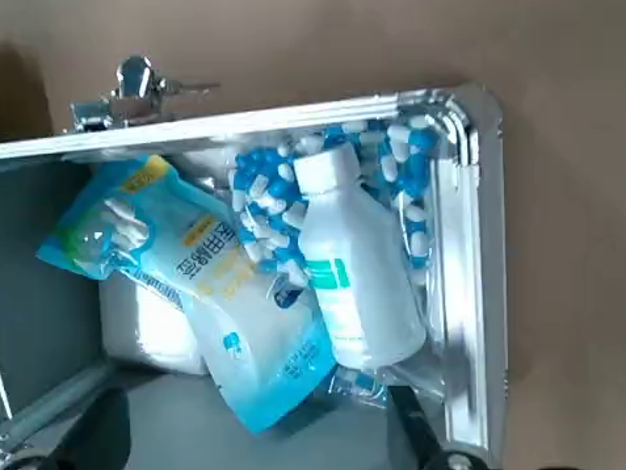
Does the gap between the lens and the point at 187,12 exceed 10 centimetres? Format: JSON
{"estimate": true}
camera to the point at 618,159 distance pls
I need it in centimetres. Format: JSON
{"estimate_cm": 21.9}
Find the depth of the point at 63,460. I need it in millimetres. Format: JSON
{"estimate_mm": 106}
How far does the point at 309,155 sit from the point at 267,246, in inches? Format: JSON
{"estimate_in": 2.2}
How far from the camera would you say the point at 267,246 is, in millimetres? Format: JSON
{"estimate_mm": 254}
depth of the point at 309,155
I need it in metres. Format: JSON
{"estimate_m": 0.221}
